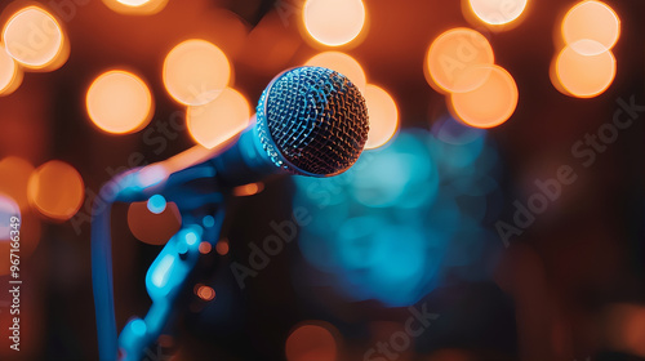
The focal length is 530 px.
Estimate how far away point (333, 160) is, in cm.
24.9
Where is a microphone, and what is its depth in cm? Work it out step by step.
Location: (276, 137)
Edges: (116, 199), (364, 101)
Apparent size = sqrt((364 - 116)^2 + (199 - 101)^2) = 267 px
Actual size ≈ 12.5 cm
Depth = focal length * actual size / apparent size = 530 * 12.5 / 267 = 24.8 cm
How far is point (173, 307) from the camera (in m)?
0.238
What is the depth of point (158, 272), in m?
0.239
